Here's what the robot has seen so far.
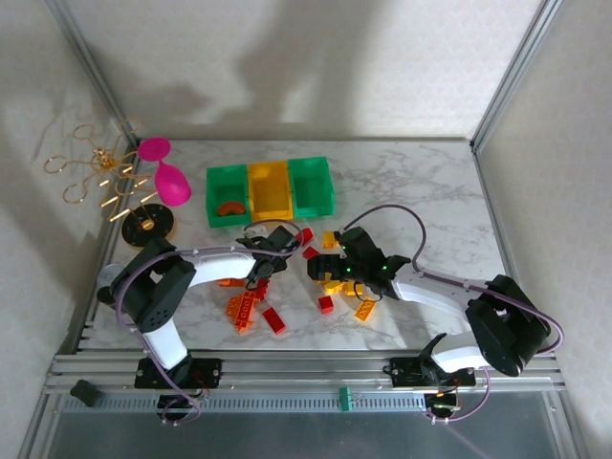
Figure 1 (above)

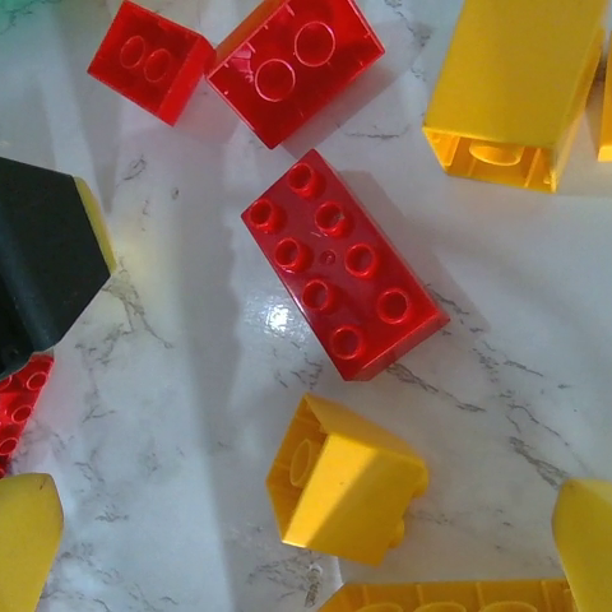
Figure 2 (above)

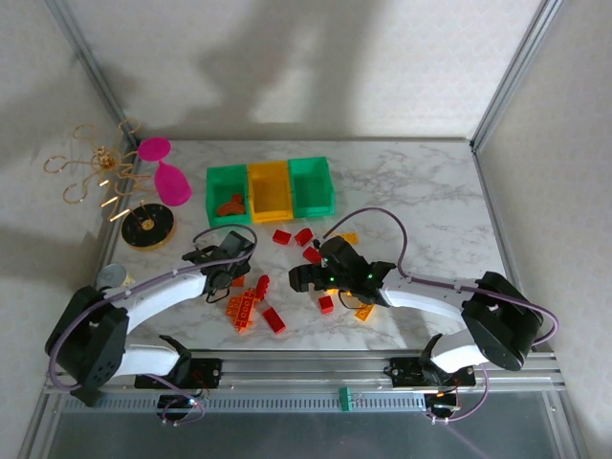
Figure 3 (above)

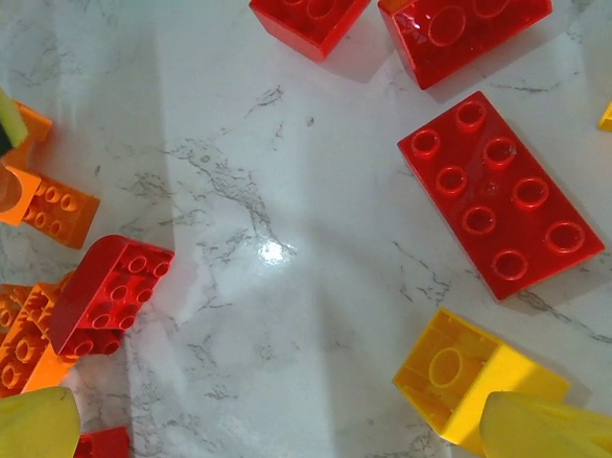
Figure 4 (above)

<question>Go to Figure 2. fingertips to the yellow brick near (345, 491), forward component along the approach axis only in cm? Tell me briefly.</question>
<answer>2.7 cm from the fingertips.</answer>
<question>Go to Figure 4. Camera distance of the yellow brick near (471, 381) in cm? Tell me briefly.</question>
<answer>Estimated at 11.3 cm.</answer>
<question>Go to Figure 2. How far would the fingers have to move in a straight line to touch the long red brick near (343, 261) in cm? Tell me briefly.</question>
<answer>6.9 cm, roughly.</answer>
